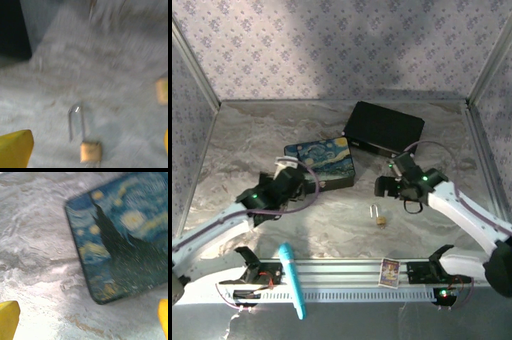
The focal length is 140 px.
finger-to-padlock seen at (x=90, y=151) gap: 12.1 centimeters.
